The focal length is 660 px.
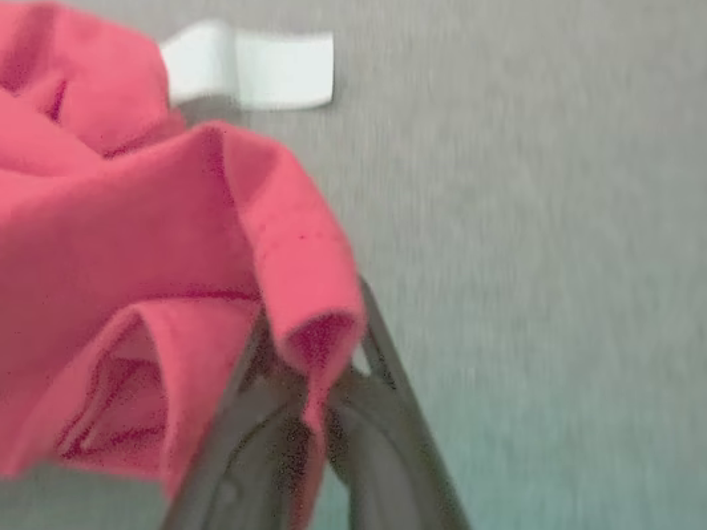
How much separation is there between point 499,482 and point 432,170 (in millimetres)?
92

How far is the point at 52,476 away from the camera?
0.15 m

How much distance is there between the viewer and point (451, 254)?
18.1cm

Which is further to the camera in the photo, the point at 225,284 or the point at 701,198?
the point at 701,198

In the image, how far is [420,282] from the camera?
0.18 metres

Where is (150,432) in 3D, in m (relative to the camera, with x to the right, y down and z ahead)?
(-0.043, 0.036, 0.137)

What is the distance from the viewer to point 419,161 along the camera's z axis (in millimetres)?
200

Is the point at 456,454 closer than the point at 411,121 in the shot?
Yes

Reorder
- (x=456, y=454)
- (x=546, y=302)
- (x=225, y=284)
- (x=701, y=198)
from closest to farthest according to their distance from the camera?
(x=225, y=284), (x=456, y=454), (x=546, y=302), (x=701, y=198)

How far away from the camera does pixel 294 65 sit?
0.23 m

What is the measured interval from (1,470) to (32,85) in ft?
0.40

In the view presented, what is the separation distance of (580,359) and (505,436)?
28mm

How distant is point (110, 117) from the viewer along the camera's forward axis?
179mm

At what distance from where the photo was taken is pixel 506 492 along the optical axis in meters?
0.15

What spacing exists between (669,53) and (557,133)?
0.07m

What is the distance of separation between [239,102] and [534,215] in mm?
100

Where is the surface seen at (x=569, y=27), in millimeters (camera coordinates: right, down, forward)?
(80, -89, 245)

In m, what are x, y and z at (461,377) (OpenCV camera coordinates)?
(0.026, 0.027, 0.162)

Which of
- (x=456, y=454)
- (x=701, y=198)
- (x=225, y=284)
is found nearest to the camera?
(x=225, y=284)

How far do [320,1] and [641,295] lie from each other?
0.16 m

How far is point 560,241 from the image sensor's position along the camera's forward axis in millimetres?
185

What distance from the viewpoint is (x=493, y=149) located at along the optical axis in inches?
8.03
